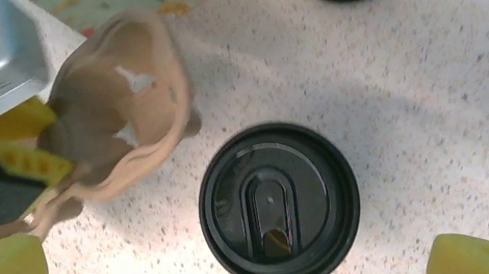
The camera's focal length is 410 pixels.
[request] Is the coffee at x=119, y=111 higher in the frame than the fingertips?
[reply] Yes.
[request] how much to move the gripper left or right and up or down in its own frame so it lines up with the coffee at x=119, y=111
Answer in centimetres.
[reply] Left 8.0 centimetres / down 5.9 centimetres.
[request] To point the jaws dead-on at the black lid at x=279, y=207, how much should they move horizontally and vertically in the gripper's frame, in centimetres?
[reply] Right 2.4 centimetres / down 6.8 centimetres.
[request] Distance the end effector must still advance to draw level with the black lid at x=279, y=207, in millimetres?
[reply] 96 millimetres.
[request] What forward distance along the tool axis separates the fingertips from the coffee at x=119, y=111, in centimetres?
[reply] 18.5 centimetres.
